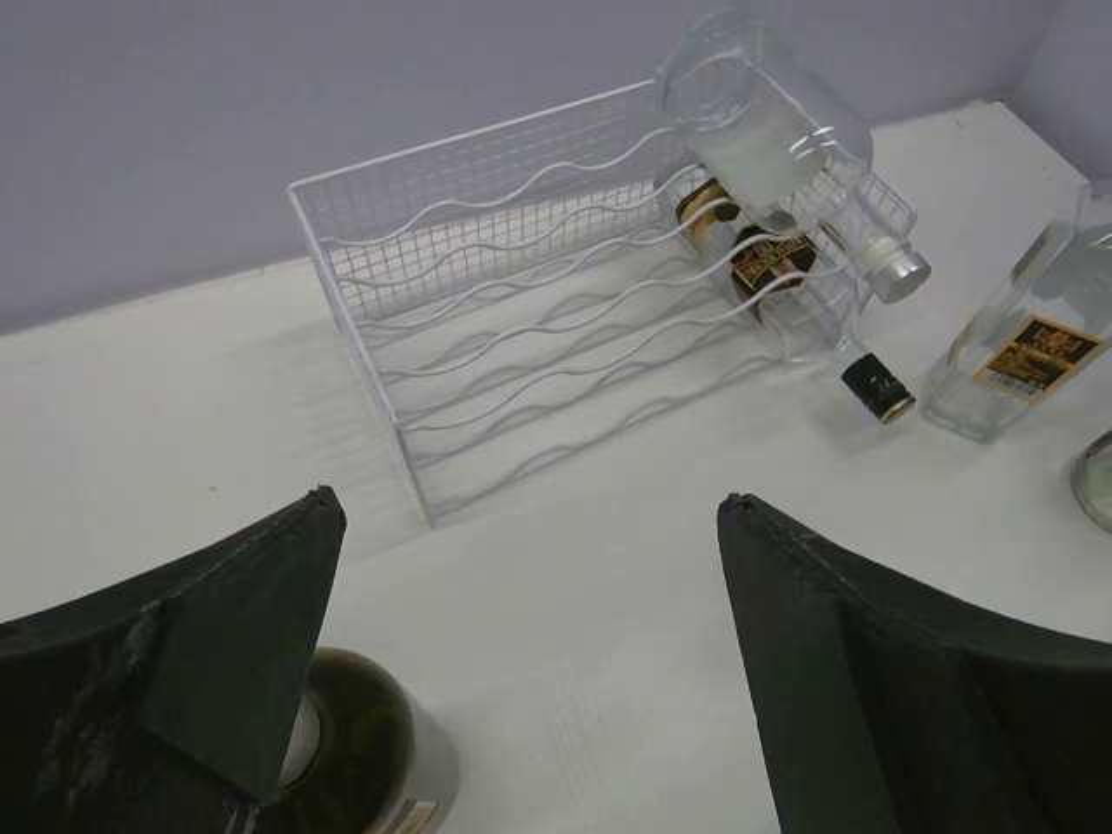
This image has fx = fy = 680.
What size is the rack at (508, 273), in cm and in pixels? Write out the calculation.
Actual size ~ 24.3 cm
Edge pixels: (472, 134), (591, 446)
Size in the image = sqrt((591 - 472)**2 + (446 - 134)**2) = 334 px
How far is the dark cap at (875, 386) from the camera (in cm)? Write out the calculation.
Actual size ~ 4.9 cm
Edge pixels: (854, 364), (902, 414)
Size in the image = sqrt((902 - 854)**2 + (414 - 364)**2) = 69 px
Depth = focal length * actual size / size in the image = 680 * 4.9 / 69 = 48.3 cm
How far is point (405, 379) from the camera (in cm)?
54.3
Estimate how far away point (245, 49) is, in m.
0.454
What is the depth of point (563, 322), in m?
0.575
